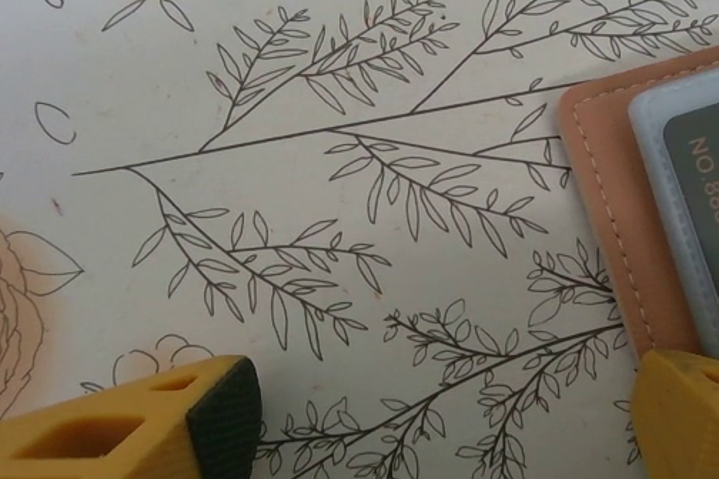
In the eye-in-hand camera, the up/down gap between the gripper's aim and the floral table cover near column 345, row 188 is 2.5 cm up.
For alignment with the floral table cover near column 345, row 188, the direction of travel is left.
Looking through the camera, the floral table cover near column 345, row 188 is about 10.3 cm away.
